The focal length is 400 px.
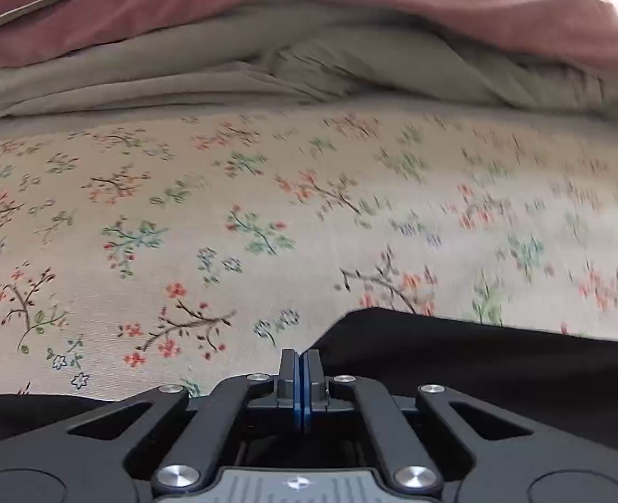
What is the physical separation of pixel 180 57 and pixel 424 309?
35.9 centimetres

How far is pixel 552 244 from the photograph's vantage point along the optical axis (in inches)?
8.79

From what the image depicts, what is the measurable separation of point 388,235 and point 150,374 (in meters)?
0.146

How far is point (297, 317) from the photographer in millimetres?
184

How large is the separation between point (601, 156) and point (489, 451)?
0.410 meters

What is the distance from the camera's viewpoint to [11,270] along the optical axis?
200 mm

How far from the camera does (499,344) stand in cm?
15.5

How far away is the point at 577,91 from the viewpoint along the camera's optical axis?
15.01 inches

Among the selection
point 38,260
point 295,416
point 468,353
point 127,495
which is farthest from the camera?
point 38,260

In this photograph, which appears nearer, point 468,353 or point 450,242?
point 468,353

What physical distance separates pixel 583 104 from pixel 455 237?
358 millimetres

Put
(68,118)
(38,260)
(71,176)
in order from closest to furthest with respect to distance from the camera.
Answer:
(38,260) < (71,176) < (68,118)

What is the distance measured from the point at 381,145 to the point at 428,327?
0.191 meters

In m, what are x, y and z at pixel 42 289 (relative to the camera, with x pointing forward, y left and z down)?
(0.191, 0.152, 0.020)

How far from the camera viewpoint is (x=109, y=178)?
0.270 metres

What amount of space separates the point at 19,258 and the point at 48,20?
387mm

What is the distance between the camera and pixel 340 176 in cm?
27.3

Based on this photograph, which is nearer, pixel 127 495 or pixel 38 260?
pixel 127 495

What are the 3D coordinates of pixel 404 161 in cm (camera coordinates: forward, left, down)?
(29.1, -7.2, -6.8)

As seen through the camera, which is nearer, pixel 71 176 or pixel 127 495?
pixel 127 495

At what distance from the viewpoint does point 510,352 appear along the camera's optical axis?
0.154 m

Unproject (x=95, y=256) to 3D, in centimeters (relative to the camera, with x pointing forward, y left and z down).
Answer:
(21.0, 12.5, 0.2)

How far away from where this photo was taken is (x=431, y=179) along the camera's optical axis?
0.272m
